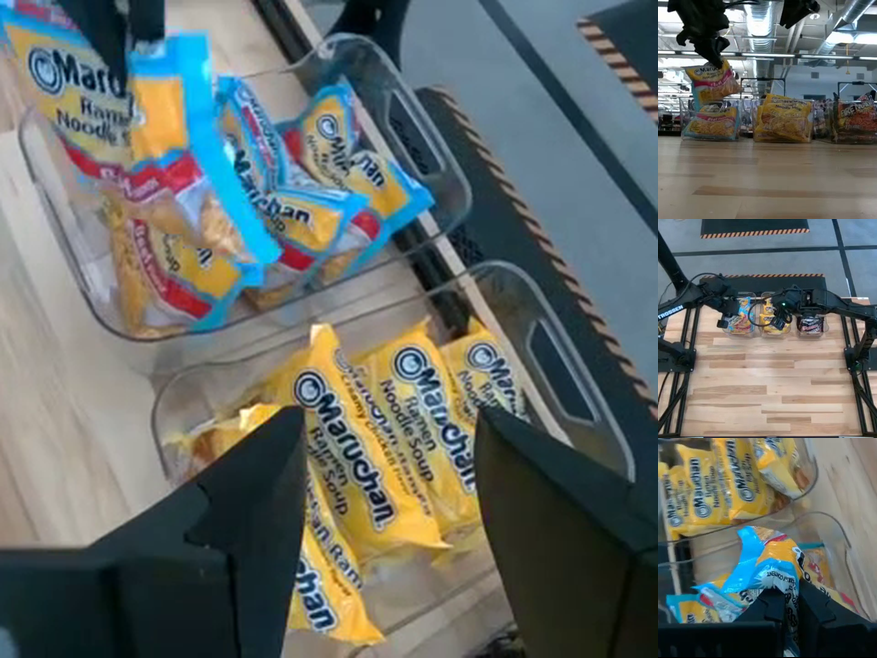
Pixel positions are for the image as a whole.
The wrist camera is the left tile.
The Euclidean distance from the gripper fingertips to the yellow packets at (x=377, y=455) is 22.3 centimeters.
